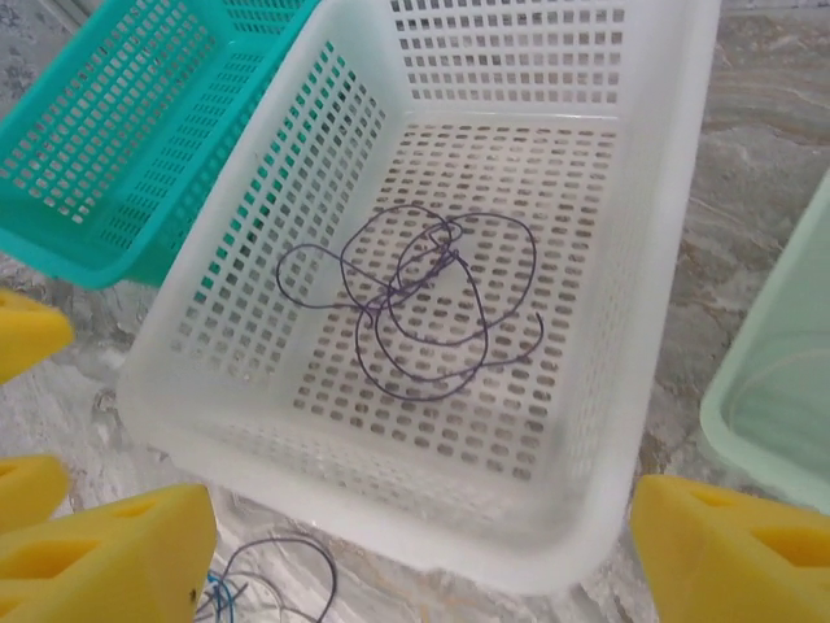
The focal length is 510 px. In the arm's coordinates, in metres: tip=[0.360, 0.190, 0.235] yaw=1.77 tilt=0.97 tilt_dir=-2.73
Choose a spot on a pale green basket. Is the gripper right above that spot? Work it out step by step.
Pale green basket: at (765, 409)
Going straight down, the gripper lands at: (514, 543)
Offset right in the picture ≈ 0.126 m
Offset up in the picture ≈ 0.065 m
Picture right, in the arm's axes = (cos(yaw), sin(yaw)) = (cos(1.77), sin(1.77)) = (-0.198, 0.980)
Picture up, in the arm's axes = (-sin(yaw), cos(yaw)) = (-0.980, -0.198)
Move = offset right × picture right + offset up × picture up = 0.126 × (-0.198, 0.980) + 0.065 × (-0.980, -0.198) = (-0.089, 0.111) m
New position = tip + move = (0.360, 0.190) + (-0.089, 0.111) = (0.271, 0.301) m
Distance to move = √((-0.089)² + 0.111²) = 0.142 m
Lined up (within 0.02 m)? 0.142 ≥ 0.02, so no
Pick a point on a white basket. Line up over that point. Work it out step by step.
White basket: at (549, 113)
Going straight down, the gripper lands at: (514, 543)
Offset right in the picture ≈ 0.048 m
Offset up in the picture ≈ 0.302 m
Picture right, in the arm's axes = (cos(yaw), sin(yaw)) = (cos(1.77), sin(1.77)) = (-0.198, 0.980)
Picture up, in the arm's axes = (-sin(yaw), cos(yaw)) = (-0.980, -0.198)
Move = offset right × picture right + offset up × picture up = 0.048 × (-0.198, 0.980) + 0.302 × (-0.980, -0.198) = (-0.305, -0.013) m
New position = tip + move = (0.360, 0.190) + (-0.305, -0.013) = (0.055, 0.177) m
Distance to move = √((-0.305)² + (-0.013)²) = 0.305 m
Lined up before moving (within 0.02 m)? 0.305 ≥ 0.02, so no
